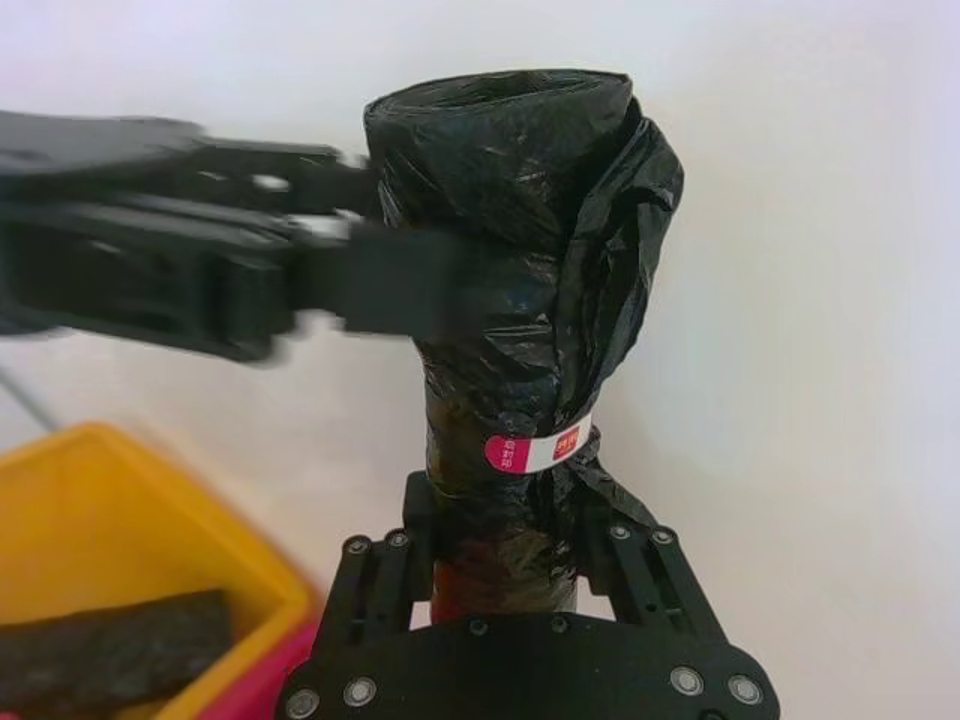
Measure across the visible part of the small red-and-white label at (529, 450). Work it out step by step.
Real span ≈ 2.6 cm
Endpoints: (487, 460), (587, 437)
Apparent span = √((587 - 487)² + (460 - 437)²) = 103 px
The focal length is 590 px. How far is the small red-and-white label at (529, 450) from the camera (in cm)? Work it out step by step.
Depth = focal length · real span / apparent span = 590 · 2.6 / 103 = 14.9 cm
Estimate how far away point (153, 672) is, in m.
0.27
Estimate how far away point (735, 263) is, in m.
0.18
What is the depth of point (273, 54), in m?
0.24
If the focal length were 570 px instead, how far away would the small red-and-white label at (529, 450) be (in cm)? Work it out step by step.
Depth = focal length · real span / apparent span = 570 · 2.6 / 103 = 14.4 cm
